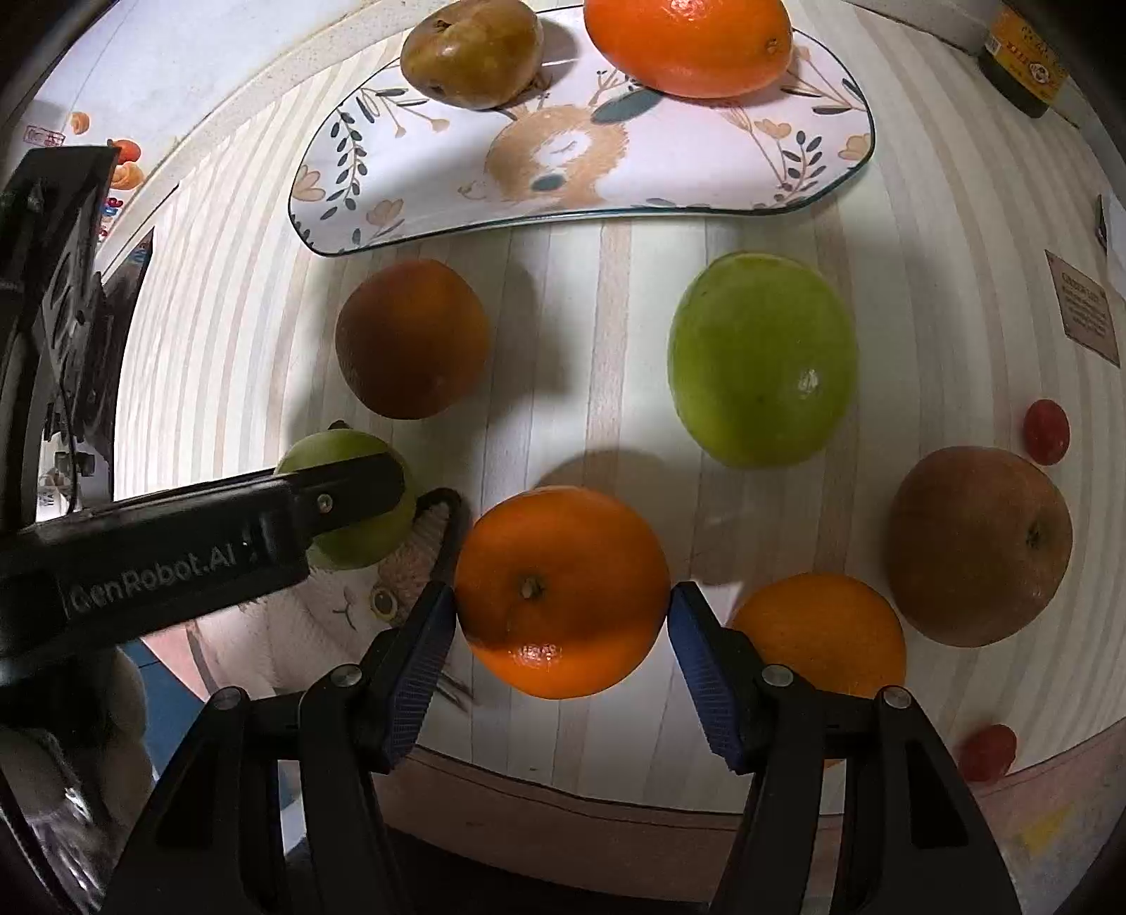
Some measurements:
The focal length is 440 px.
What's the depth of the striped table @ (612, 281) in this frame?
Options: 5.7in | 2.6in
5.7in
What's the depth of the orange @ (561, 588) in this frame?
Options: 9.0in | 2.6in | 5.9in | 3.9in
3.9in
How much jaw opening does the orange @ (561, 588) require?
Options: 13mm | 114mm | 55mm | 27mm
55mm
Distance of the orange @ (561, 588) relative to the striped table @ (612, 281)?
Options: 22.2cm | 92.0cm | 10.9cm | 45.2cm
10.9cm
